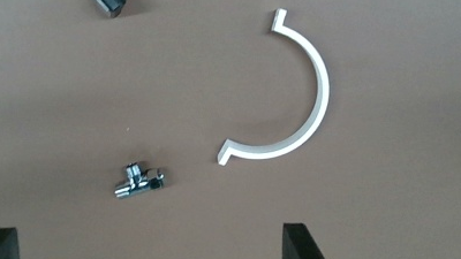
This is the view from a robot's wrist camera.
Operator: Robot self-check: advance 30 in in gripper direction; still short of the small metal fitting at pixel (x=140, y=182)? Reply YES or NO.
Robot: NO
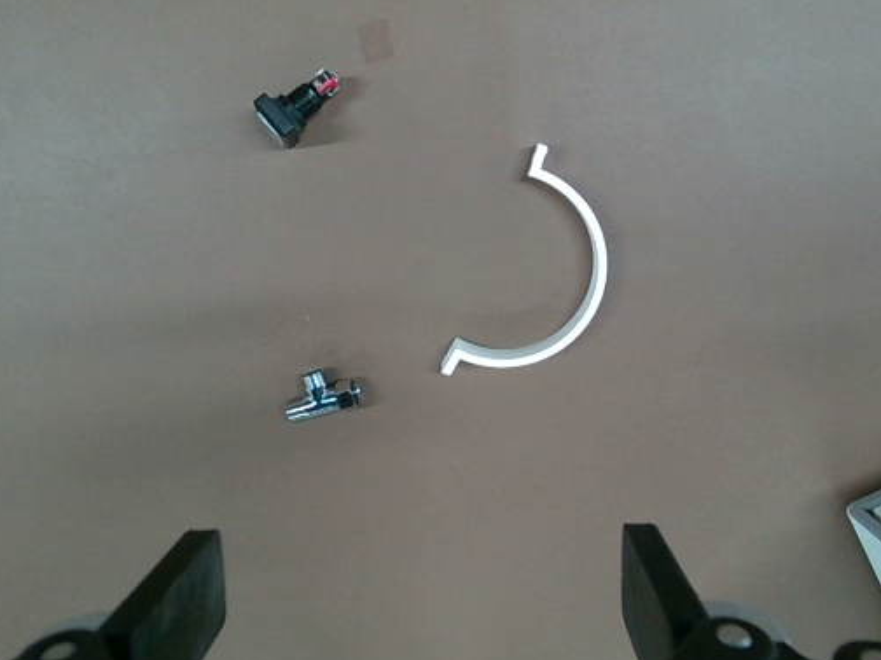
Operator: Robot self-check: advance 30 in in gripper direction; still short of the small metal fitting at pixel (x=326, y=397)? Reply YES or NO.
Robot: NO
